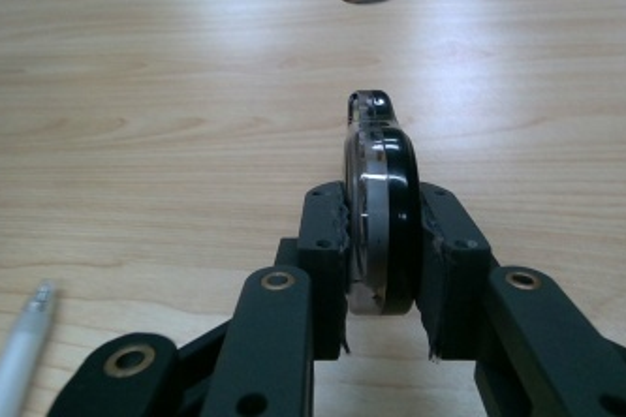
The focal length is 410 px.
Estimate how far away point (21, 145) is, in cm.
23.7
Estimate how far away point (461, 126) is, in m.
0.21
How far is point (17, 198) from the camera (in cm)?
20.7
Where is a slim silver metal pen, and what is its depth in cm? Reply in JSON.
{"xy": [4, 395], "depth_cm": 13.2}
